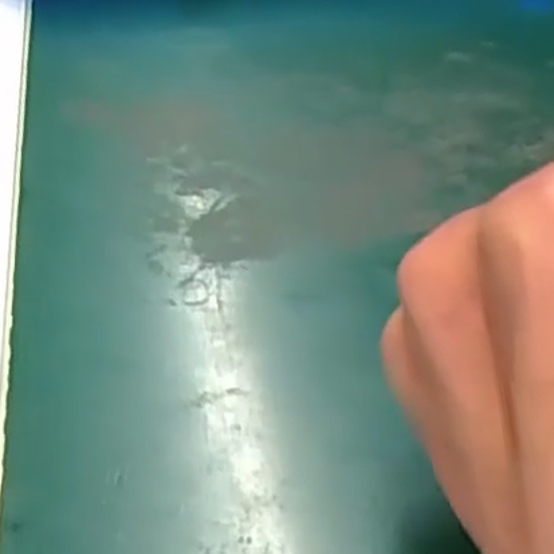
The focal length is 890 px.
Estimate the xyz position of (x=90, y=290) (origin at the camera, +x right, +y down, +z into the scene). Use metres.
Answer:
(-0.056, 0.004, 0.265)

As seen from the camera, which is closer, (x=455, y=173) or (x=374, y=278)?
(x=374, y=278)

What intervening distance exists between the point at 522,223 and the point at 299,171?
176mm

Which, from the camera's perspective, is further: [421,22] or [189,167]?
[421,22]

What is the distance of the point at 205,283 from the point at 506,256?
142 mm

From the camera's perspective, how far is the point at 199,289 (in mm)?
263

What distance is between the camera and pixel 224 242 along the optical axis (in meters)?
0.28

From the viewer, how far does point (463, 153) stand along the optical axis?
308 mm

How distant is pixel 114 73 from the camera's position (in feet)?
1.15

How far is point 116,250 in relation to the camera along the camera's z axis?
0.28 m

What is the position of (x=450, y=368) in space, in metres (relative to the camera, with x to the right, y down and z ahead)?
(0.027, 0.014, 0.147)

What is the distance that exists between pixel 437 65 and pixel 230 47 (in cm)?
8.3

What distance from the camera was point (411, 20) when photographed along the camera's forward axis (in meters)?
0.37

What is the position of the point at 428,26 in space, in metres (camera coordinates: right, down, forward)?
(0.063, -0.104, 0.368)

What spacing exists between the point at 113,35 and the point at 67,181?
10.6 centimetres

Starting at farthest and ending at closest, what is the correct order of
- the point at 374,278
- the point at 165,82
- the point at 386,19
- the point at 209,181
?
1. the point at 386,19
2. the point at 165,82
3. the point at 209,181
4. the point at 374,278

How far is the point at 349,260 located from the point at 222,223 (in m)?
0.04

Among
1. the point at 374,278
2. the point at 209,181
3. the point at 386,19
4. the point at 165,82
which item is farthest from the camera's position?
the point at 386,19

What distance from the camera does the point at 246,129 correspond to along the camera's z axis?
317 mm

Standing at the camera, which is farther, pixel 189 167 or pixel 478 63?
pixel 478 63

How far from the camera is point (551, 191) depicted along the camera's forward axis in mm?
133

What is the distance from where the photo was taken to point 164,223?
0.28 metres

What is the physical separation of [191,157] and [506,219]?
0.613 ft
